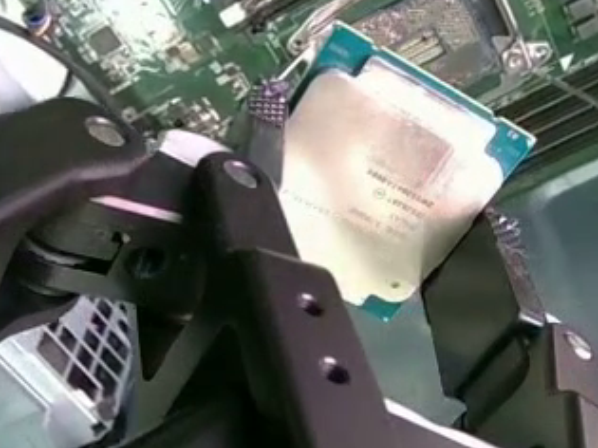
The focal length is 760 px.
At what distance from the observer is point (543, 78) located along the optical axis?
13.54 inches

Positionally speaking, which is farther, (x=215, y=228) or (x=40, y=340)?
(x=40, y=340)

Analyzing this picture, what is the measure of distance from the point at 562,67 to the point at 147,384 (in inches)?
11.47

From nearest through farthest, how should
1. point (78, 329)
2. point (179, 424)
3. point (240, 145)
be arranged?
point (179, 424)
point (240, 145)
point (78, 329)

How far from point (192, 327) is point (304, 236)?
5.7cm

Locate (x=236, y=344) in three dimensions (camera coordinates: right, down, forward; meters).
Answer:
(-0.007, 0.014, 0.086)

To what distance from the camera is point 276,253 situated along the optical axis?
0.320ft

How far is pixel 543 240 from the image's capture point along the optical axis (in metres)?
0.34

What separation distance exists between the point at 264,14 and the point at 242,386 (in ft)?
0.88

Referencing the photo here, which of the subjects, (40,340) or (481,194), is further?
(40,340)

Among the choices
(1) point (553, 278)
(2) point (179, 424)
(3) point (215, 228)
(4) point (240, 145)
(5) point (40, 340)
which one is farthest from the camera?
(5) point (40, 340)

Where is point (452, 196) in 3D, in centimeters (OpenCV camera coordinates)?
(3.0, -0.5, 14.6)

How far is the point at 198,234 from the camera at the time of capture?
0.343 ft

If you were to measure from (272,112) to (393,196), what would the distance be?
0.03 metres

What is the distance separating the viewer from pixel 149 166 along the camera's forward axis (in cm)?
11.2

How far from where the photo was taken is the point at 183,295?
108mm

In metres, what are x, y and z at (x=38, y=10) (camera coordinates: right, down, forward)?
(-0.112, -0.092, 0.328)

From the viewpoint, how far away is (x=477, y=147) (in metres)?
0.14

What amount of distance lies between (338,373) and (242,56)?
28.1 centimetres

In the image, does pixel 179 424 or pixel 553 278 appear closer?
pixel 179 424

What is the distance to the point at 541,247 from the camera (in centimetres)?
33.8

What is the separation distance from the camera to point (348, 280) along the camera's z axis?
0.16 metres
